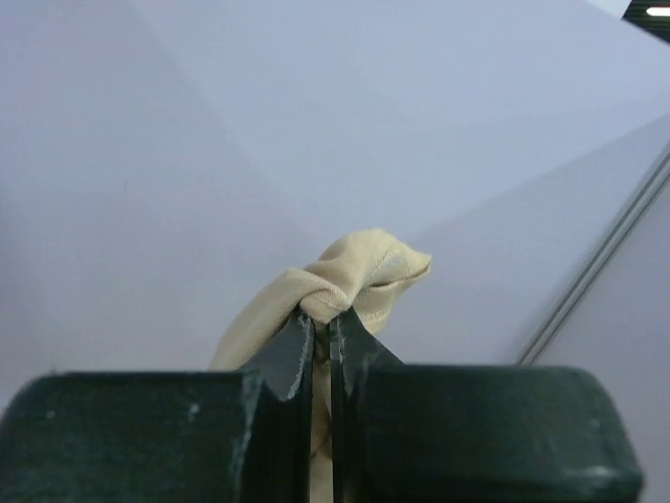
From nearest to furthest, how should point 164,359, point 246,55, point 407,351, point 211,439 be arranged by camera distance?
point 211,439 < point 246,55 < point 164,359 < point 407,351

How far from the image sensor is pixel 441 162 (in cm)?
71.0

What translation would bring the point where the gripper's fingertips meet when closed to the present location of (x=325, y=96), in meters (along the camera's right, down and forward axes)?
(-0.013, -0.251, 0.460)

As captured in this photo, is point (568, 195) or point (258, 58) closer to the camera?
point (258, 58)

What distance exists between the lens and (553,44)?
2.132 ft

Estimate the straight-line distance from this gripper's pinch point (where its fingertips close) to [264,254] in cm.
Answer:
57.9

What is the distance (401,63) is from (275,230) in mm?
327

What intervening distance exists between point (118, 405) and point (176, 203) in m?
0.651

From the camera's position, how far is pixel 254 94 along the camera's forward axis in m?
0.585

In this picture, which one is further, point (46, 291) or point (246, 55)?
point (46, 291)

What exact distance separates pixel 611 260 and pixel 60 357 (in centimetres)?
110.4

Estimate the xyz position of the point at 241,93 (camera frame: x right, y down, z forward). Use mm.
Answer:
(-134, -226, 580)

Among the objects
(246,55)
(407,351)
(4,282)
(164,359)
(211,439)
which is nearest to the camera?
(211,439)

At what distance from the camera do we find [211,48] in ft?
1.785

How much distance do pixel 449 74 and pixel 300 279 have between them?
1.998 ft

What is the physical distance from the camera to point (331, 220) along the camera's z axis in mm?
714

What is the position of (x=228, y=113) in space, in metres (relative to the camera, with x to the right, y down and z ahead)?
(-0.154, -0.201, 0.589)

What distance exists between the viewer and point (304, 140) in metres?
0.635

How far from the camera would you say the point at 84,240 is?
2.056ft

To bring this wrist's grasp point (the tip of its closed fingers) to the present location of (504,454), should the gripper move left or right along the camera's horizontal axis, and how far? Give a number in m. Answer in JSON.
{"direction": "right", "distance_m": 0.016}

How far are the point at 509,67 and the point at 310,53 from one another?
32.3 centimetres

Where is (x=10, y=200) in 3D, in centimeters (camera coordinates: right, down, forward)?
(-45.9, -7.5, 57.3)

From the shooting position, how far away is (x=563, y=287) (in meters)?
0.949

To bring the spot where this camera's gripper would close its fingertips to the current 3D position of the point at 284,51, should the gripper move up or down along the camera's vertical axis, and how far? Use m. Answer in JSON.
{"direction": "up", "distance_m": 0.298}

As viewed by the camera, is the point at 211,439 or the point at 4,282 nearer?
the point at 211,439

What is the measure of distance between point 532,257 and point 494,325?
186mm

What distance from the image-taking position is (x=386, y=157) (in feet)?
2.232
